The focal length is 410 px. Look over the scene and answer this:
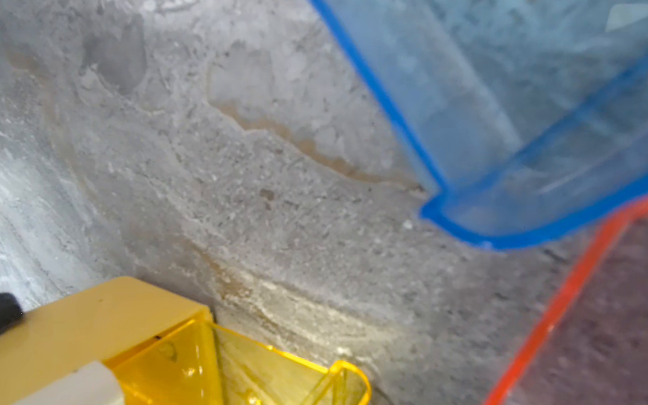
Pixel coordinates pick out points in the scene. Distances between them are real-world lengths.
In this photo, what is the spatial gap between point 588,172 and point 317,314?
6.4 centimetres

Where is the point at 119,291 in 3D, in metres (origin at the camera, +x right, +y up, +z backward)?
(-0.068, -0.028, -0.133)

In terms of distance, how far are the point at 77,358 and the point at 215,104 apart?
0.069 metres

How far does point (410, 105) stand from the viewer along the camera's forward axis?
3.01 inches

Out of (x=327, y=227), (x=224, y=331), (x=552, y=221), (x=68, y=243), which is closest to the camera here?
(x=552, y=221)

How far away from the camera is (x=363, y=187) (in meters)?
0.086

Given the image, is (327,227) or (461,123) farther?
(327,227)

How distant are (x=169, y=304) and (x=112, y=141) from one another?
53 millimetres

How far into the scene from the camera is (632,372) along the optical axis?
2.52 inches

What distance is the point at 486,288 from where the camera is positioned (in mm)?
75

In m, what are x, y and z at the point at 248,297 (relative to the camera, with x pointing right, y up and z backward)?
(-0.022, -0.026, -0.114)

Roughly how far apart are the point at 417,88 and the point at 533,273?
0.120 ft

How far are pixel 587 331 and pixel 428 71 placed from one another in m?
0.050

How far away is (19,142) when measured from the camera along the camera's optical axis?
17.4 cm

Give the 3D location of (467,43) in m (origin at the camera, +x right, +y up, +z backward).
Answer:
(0.023, 0.024, -0.069)

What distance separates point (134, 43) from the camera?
11.7cm

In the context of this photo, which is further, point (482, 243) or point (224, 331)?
point (224, 331)

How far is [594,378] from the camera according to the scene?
0.221 ft

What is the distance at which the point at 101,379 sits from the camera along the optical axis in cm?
9.0

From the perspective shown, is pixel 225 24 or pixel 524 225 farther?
pixel 225 24

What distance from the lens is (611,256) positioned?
0.063 metres

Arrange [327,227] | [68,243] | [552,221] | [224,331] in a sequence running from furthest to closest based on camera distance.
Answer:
[68,243] → [224,331] → [327,227] → [552,221]

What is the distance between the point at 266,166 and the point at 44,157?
0.382 feet
